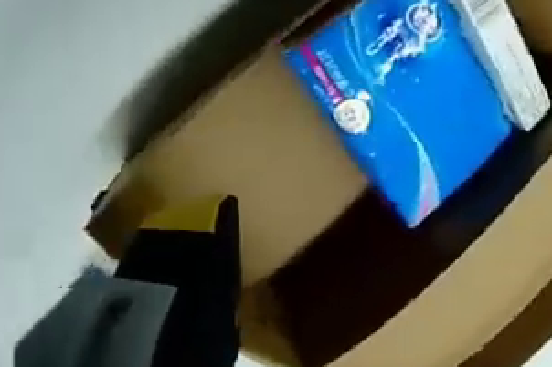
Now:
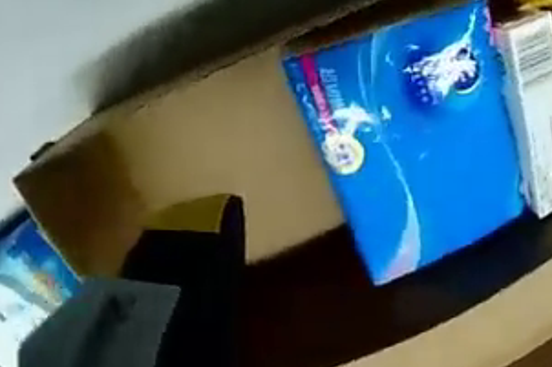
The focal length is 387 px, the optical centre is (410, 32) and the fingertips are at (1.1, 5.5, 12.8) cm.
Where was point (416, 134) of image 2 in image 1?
[407, 85]
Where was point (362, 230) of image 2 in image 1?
[386, 182]
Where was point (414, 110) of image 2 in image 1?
[399, 66]
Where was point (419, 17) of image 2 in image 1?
out of view
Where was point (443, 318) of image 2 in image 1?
[472, 239]
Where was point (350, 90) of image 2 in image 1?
[344, 62]
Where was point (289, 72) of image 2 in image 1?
[292, 62]
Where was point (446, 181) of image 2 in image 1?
[443, 117]
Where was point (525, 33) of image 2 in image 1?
out of view
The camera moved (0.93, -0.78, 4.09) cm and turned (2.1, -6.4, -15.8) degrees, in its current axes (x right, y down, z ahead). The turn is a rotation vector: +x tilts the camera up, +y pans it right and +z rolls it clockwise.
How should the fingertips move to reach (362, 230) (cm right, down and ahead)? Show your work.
In image 1: (386, 182)
Lens distortion: too large to triangulate
Estimated depth ~ 16.8 cm
Right of the camera ~ -2.3 cm
Down from the camera ~ 9.6 cm
Offset = (right, down, depth) - fingertips = (-2.3, 9.6, 16.8) - (1.1, 5.5, 12.8) = (-3.4, 4.1, 4.0) cm
Between the fingers? no
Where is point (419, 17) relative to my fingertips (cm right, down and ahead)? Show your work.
In image 1: out of view, so can't triangulate
Estimated depth ~ 16.7 cm
Right of the camera = (x - centre x) * depth / focal length = (419 - 410) * 16.7 / 387 = 0.4 cm
Down from the camera = (y - centre y) * depth / focal length = (17 - 32) * 16.7 / 387 = -0.6 cm
Offset = (right, down, depth) - fingertips = (0.4, -0.6, 16.7) - (1.1, 5.5, 12.8) = (-0.7, -6.1, 3.9) cm
Between the fingers? no
